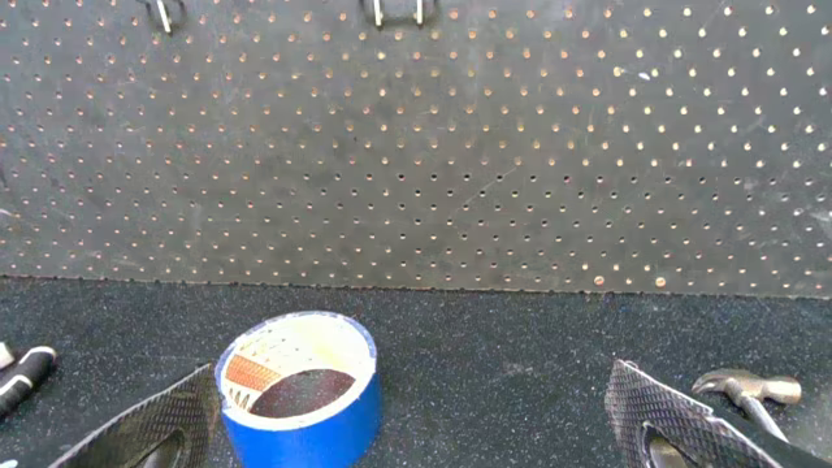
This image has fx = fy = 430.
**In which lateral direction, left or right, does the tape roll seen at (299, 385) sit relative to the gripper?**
That's left.

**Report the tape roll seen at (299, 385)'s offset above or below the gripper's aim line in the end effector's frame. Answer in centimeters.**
Move 15.3 cm down.

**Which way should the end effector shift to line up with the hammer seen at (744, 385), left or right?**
Confirmed: right.

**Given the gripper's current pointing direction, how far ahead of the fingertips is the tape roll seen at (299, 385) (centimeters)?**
The tape roll seen at (299, 385): 13.4 cm.

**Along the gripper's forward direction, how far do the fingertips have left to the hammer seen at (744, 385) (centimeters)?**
Still 12.1 cm.

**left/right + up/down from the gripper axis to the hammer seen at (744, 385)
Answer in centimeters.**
The gripper should go 20.6 cm right and 13.4 cm down.

